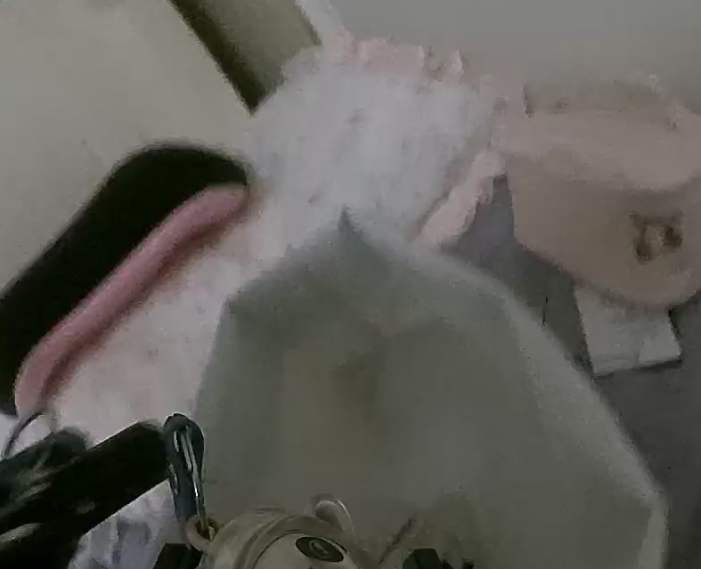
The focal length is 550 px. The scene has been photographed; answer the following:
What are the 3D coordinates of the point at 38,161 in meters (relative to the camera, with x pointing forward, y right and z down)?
(0.616, -0.387, -0.180)

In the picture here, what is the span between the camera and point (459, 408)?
1.229 ft

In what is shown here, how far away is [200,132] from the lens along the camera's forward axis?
0.75m

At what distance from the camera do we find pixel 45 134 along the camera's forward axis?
615 millimetres

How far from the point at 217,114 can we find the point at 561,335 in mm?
581

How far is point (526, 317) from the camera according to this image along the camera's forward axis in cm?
20.1

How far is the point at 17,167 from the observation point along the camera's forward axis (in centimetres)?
59.9

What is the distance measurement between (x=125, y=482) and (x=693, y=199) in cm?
36.6

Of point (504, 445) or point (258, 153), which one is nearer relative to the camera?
point (504, 445)

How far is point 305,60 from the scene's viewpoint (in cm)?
72.1

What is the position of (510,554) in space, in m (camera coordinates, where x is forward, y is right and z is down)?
(0.282, 0.097, 0.151)

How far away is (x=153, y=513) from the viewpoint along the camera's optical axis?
1.327 feet

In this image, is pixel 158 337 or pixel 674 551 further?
pixel 158 337

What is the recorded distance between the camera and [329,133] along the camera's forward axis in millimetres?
597

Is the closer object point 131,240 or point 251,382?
point 251,382

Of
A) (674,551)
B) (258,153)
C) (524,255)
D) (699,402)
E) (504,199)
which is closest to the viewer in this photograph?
(674,551)

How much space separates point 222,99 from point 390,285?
53.6 cm

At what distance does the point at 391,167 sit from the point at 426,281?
0.31 meters

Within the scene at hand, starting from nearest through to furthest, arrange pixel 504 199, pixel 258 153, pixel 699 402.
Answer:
pixel 699 402, pixel 504 199, pixel 258 153

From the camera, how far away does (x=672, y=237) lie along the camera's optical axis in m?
0.33

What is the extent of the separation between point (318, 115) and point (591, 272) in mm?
359

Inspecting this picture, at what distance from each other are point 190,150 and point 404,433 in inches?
15.05

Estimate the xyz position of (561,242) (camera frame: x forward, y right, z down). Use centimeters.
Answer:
(42.3, 16.9, -4.0)
